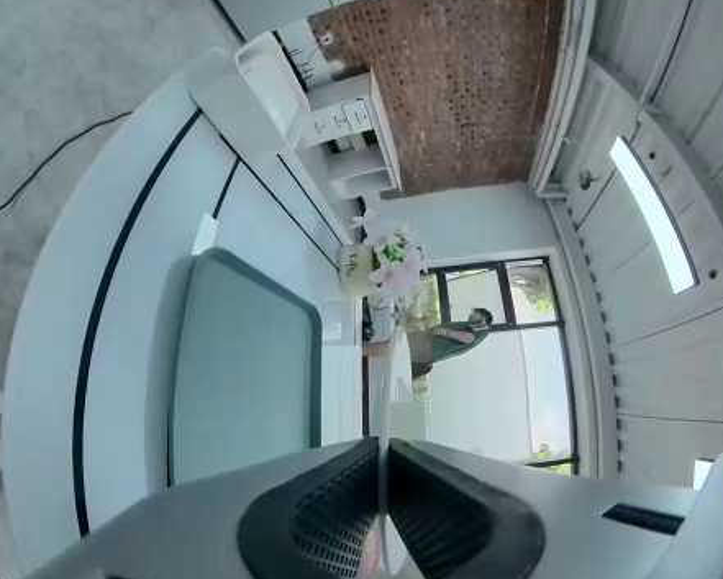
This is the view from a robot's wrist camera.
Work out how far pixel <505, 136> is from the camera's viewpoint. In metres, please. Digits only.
2.542
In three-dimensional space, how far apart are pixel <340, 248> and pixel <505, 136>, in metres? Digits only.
3.211
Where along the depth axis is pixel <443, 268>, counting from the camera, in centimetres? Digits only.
333.8
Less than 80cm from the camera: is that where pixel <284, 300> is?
yes
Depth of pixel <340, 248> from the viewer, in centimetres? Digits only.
57.8
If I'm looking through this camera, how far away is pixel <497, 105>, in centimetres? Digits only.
220.5
